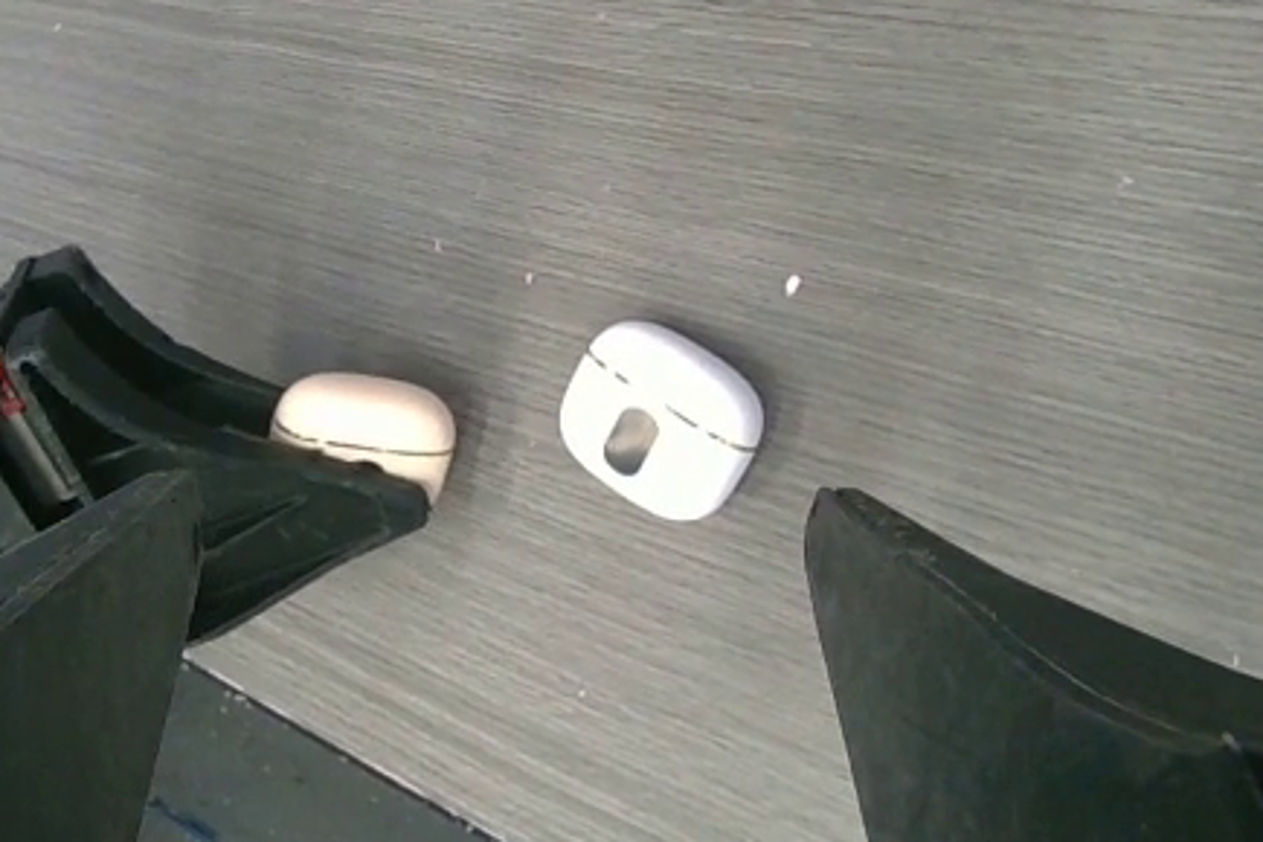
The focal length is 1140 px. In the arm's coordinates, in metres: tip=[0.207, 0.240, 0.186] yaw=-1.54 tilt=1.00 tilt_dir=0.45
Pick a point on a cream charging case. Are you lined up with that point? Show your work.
Cream charging case: at (660, 416)
Spot straight below the gripper: (855, 451)
Error right in the picture ≈ -0.044 m
Error up in the picture ≈ 0.008 m
Picture right, in the arm's axes = (cos(yaw), sin(yaw)) = (cos(-1.54), sin(-1.54)) = (0.031, -1.000)
Picture up, in the arm's axes = (-sin(yaw), cos(yaw)) = (1.000, 0.031)
Move = error right × picture right + error up × picture up = -0.044 × (0.031, -1.000) + 0.008 × (1.000, 0.031) = (0.007, 0.044) m
New position = tip + move = (0.207, 0.240) + (0.007, 0.044) = (0.214, 0.284) m
Length of the move = √(0.007² + 0.044²) = 0.045 m
Lined up (within 0.02 m)? 0.045 ≥ 0.02, so no
